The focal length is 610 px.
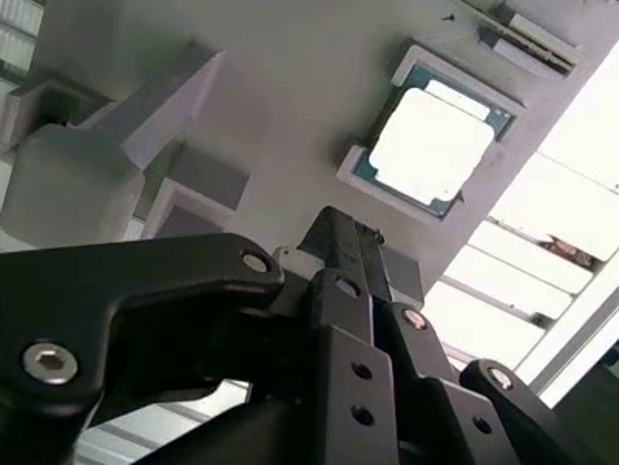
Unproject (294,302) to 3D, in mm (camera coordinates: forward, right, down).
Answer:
(121, -3, 14)

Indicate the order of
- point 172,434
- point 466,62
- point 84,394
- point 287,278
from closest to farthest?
point 84,394
point 287,278
point 466,62
point 172,434

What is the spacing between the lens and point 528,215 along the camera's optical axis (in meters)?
0.300

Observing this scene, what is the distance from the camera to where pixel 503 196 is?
296mm

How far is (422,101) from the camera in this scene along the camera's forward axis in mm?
258

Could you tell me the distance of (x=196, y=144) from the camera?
28.9 centimetres

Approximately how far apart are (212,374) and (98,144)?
0.244 feet

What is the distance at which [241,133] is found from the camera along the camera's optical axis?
11.20 inches

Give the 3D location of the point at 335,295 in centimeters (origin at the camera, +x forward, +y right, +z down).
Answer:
(12.2, 0.5, 1.3)

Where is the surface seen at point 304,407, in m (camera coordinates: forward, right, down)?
(0.089, -0.001, 0.026)

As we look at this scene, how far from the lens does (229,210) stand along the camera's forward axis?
260 millimetres

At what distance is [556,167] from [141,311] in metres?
0.245

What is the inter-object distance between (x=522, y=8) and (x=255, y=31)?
0.359 feet

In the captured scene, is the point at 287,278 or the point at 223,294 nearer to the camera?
the point at 223,294

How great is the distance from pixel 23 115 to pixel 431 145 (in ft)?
0.563

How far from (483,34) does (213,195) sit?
13.0cm

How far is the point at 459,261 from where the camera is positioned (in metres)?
0.314

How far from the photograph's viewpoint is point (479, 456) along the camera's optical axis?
0.281 ft

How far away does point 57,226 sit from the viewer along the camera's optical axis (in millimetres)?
152

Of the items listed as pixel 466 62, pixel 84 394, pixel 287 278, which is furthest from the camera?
pixel 466 62

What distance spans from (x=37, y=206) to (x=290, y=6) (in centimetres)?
15.1

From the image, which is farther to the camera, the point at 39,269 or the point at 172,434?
the point at 172,434

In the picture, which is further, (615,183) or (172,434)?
(172,434)
